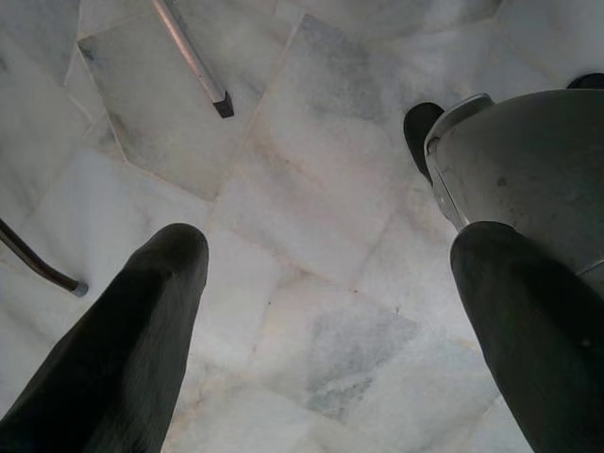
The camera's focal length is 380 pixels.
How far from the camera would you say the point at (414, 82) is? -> About 543mm.
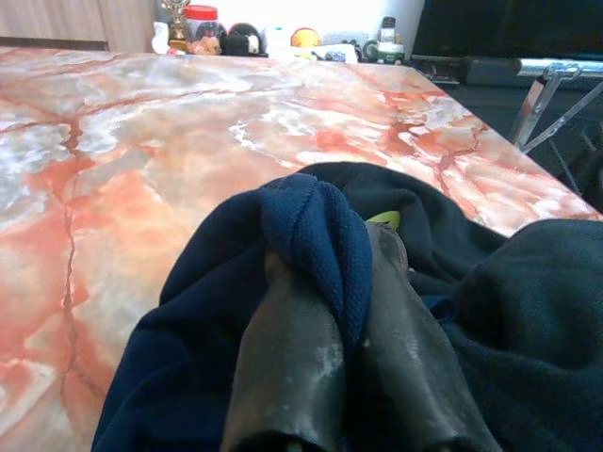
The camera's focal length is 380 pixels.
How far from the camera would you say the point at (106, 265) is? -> About 226mm.
